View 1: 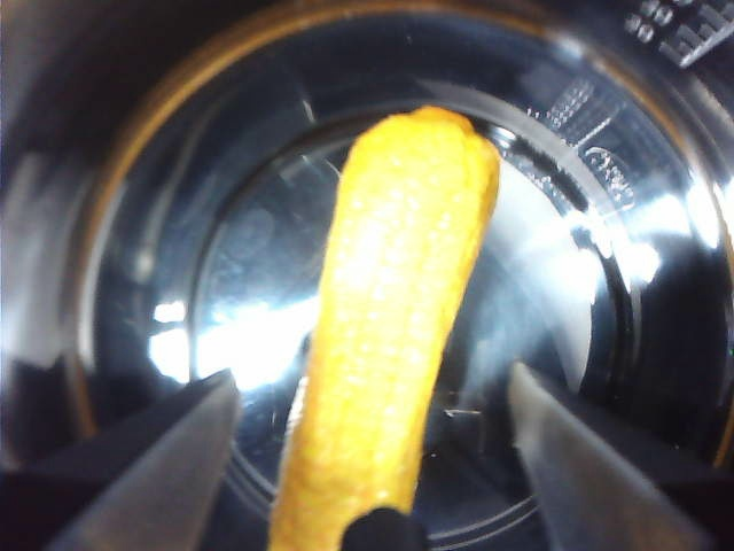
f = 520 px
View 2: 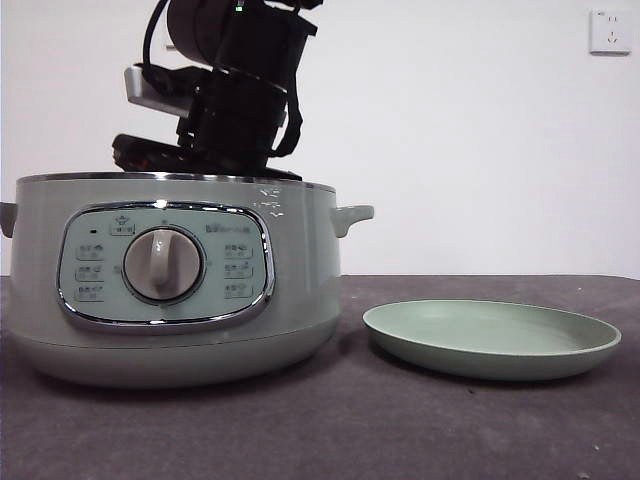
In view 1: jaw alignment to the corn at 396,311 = right by 0.4 centimetres, then up by 2.4 centimetres
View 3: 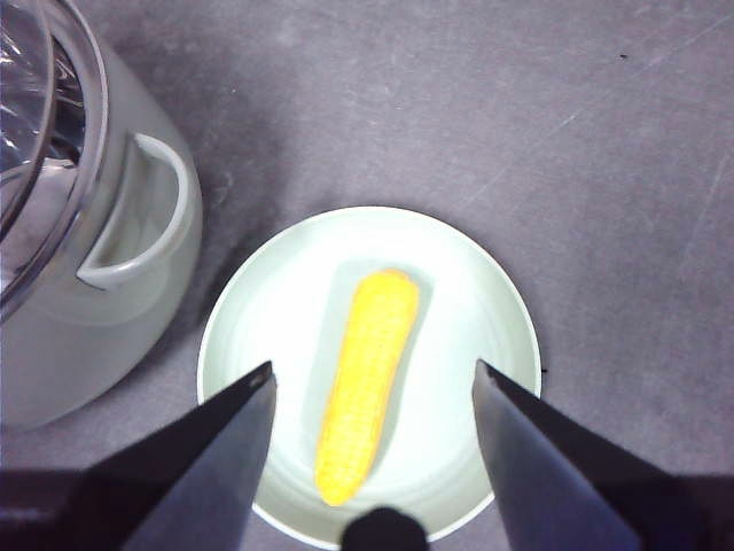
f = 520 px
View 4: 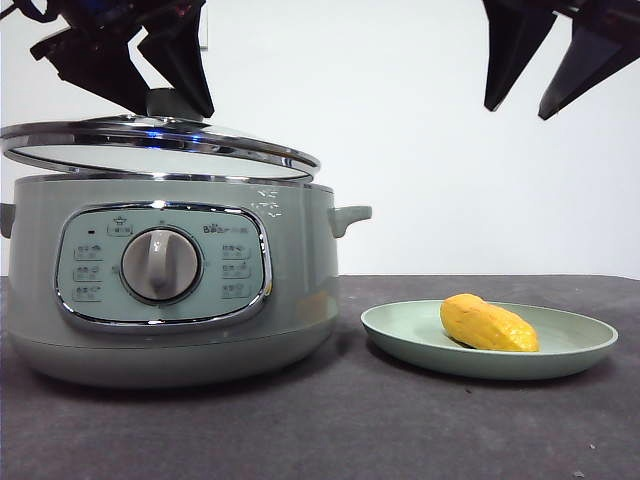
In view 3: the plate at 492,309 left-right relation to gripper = right
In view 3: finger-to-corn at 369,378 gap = 15.7 centimetres
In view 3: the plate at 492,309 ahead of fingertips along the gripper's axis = 17.8 centimetres
